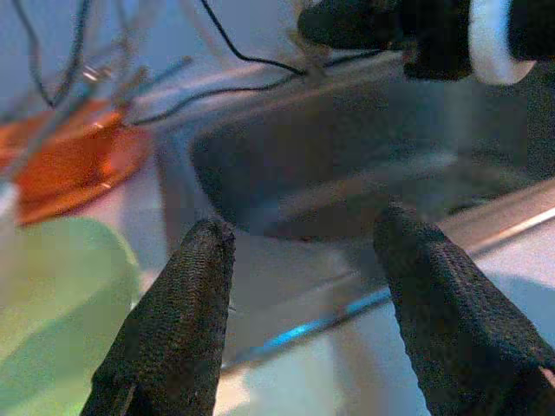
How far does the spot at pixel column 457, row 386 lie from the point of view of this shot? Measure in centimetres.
6.2 cm
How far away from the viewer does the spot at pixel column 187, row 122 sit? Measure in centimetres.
46.8 cm
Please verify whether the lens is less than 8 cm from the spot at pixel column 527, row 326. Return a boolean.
True
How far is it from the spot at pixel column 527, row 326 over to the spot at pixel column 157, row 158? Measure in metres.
0.368 m
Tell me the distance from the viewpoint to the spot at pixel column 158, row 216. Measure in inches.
10.3 in
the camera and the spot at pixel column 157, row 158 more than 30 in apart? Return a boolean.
False
